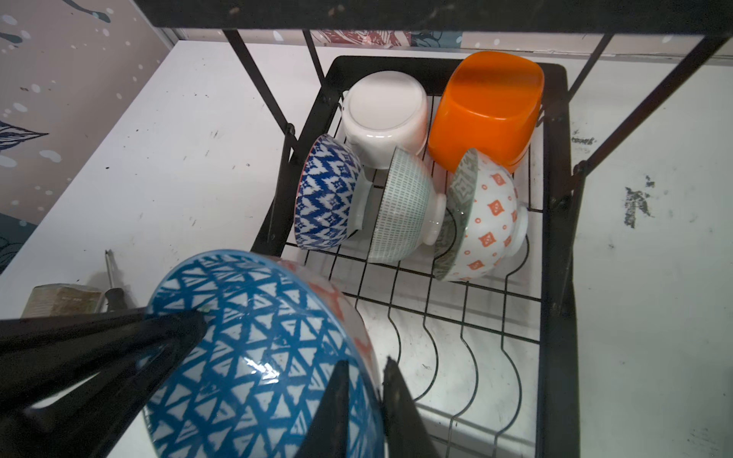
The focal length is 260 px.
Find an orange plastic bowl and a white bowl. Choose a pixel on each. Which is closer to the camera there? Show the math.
Orange plastic bowl: at (487, 113), depth ≈ 23.8 cm
White bowl: at (385, 113), depth ≈ 29.1 cm
Compare the depths: 23.8 < 29.1
Closer: orange plastic bowl
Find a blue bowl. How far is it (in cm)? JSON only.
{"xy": [235, 404], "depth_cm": 14.1}
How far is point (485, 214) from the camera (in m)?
0.186
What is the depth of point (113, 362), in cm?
9.9
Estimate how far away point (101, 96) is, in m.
0.515
